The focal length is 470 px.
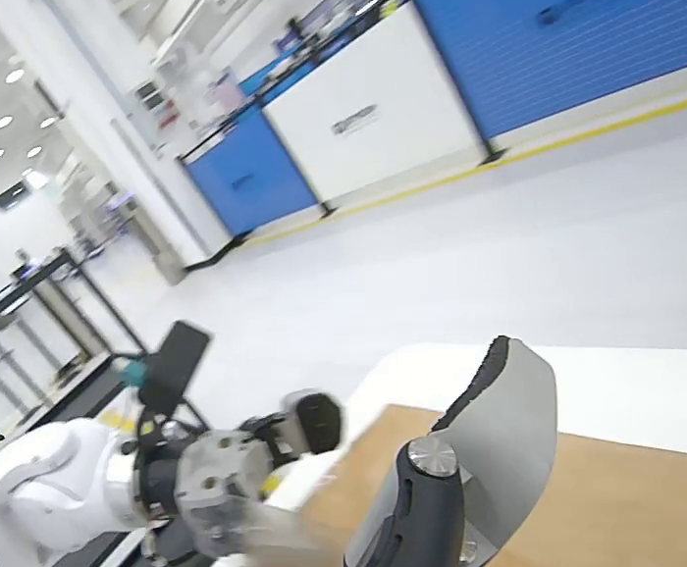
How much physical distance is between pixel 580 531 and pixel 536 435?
0.19m

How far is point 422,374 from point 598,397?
0.20 m

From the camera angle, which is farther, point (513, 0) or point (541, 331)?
point (513, 0)

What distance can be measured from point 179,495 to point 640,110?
9.970 feet

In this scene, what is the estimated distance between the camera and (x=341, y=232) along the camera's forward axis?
3.51m

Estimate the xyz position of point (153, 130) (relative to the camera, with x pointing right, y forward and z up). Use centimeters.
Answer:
(-175.2, 419.0, 140.8)

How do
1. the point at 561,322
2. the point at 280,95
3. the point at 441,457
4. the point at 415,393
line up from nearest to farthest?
1. the point at 441,457
2. the point at 415,393
3. the point at 561,322
4. the point at 280,95

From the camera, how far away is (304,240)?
150.55 inches

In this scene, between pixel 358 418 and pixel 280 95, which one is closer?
pixel 358 418

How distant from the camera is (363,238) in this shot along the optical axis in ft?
10.56

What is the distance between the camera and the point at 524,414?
0.09 metres

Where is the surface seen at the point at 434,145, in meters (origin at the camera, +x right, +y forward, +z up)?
(0.576, 3.465, 0.906)

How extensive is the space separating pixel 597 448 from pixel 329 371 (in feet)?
5.99

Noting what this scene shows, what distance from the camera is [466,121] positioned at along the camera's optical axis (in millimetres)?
3246

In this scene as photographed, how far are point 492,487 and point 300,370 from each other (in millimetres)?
2142

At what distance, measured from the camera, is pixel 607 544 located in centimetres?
22.8

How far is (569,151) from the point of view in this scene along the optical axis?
2737 mm

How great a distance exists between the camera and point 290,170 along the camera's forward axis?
4.13 metres

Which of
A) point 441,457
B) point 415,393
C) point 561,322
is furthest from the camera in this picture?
point 561,322

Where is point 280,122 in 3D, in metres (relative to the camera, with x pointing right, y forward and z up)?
(-0.533, 3.915, 1.291)

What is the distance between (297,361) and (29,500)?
194.2 centimetres

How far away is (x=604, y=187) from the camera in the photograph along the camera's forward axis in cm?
223.8
